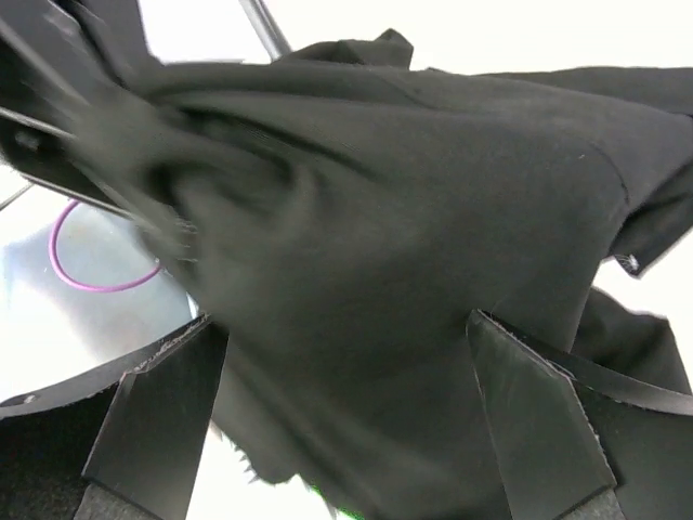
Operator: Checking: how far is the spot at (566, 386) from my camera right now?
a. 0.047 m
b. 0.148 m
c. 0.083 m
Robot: c. 0.083 m
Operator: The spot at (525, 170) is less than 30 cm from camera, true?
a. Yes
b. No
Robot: a. Yes
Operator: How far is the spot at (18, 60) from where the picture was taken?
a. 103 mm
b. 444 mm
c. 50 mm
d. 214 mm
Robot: a. 103 mm
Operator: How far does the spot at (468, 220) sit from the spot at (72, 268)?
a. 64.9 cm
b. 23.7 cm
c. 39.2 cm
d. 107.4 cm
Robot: a. 64.9 cm
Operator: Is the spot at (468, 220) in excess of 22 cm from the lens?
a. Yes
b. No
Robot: b. No
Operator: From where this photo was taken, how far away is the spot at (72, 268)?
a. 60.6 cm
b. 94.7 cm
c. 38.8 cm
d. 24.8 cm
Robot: a. 60.6 cm
